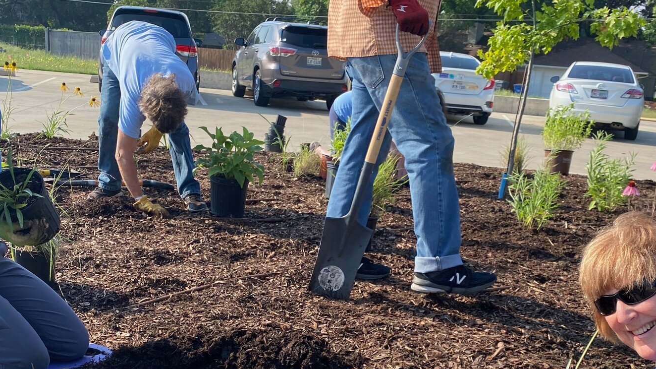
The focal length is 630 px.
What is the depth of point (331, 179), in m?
5.293
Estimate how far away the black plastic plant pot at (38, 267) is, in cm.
332.0
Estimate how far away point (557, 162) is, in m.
7.074
